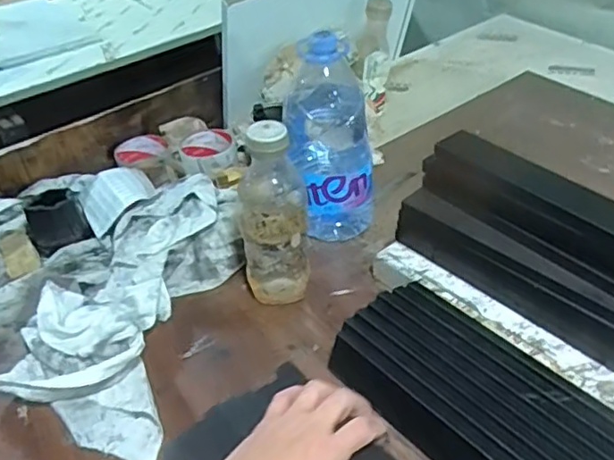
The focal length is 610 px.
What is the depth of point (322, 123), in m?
0.674
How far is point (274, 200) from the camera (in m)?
0.613
